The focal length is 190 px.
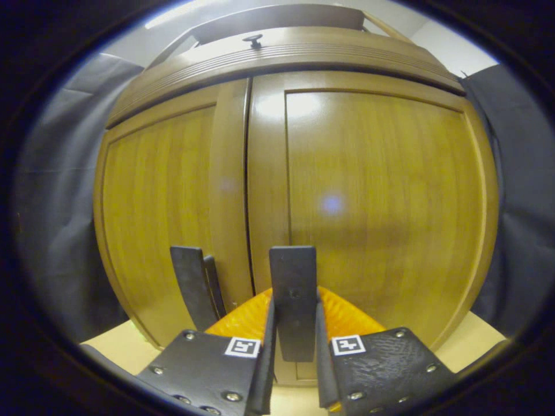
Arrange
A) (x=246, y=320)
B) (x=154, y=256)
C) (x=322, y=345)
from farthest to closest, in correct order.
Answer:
(x=154, y=256)
(x=246, y=320)
(x=322, y=345)

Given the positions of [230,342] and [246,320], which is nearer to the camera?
[230,342]

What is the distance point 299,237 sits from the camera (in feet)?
0.481

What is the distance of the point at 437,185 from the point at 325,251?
129mm

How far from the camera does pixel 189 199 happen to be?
162mm

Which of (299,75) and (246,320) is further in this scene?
(299,75)

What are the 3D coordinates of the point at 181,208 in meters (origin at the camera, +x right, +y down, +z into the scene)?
(-0.095, 0.000, 0.165)

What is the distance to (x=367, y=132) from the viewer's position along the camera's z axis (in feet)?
0.450

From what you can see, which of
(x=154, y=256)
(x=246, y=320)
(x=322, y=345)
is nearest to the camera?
(x=322, y=345)

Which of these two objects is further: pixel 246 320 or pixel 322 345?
pixel 246 320

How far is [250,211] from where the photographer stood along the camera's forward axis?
15.0 cm

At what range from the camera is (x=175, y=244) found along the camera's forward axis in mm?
167

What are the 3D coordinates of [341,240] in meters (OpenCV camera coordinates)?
(0.052, 0.030, 0.143)

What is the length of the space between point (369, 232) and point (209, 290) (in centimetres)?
13.9

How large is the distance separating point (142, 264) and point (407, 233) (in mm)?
299

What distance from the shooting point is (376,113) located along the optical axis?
0.442 feet

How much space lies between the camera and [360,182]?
0.139m

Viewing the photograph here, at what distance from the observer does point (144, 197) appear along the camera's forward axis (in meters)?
0.175

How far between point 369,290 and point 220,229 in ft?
0.488

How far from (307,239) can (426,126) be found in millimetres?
182

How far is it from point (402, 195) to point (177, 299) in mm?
267

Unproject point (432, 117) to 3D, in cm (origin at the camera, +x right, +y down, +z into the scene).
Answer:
(16.6, -11.8, 12.4)

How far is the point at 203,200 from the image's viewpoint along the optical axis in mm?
159
